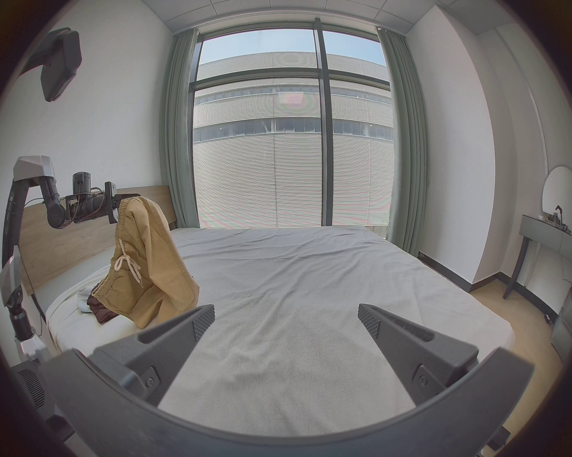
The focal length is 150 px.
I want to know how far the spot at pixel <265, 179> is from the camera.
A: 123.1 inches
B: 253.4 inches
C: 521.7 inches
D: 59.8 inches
D

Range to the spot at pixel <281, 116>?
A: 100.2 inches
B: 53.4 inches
B

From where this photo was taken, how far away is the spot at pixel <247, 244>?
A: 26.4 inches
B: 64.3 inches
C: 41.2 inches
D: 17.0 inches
C

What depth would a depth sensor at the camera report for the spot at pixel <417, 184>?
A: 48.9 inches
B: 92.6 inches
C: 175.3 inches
A

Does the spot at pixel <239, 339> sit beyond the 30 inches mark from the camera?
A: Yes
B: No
B

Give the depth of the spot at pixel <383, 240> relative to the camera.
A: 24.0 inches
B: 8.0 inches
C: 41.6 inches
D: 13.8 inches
C

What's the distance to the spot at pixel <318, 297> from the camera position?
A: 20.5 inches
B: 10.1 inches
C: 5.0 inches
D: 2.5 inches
A

